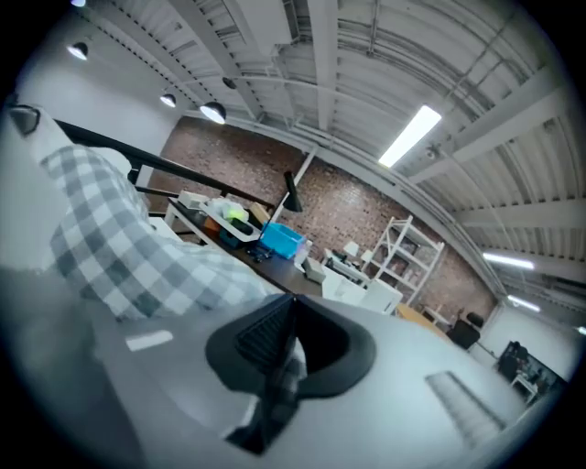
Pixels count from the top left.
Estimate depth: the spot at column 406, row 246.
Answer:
2.44 m
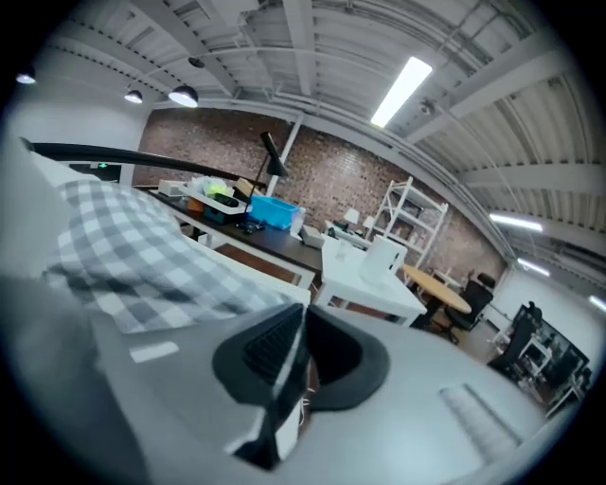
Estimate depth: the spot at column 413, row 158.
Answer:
2.19 m
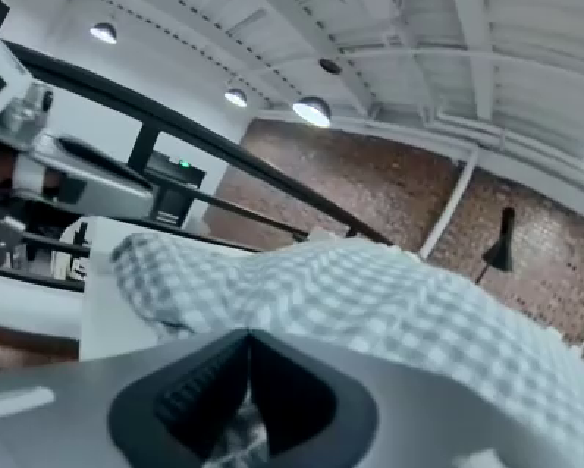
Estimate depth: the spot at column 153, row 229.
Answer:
0.72 m
